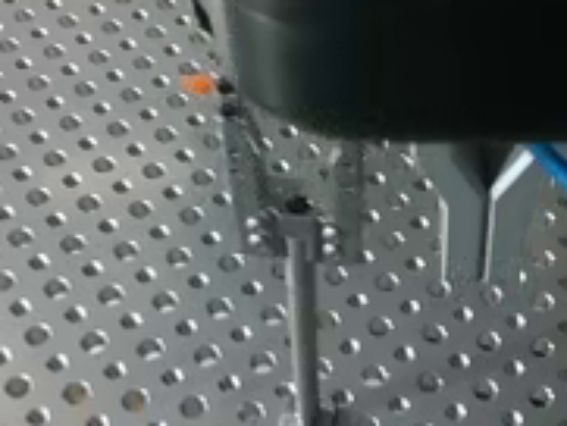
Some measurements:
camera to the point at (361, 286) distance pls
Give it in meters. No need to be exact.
0.36 m

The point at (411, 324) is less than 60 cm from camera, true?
yes

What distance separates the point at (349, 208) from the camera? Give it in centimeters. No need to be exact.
23 cm

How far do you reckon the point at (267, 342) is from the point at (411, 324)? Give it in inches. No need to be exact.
2 in

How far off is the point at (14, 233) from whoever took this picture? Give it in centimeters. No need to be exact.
38 cm

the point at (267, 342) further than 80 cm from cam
no

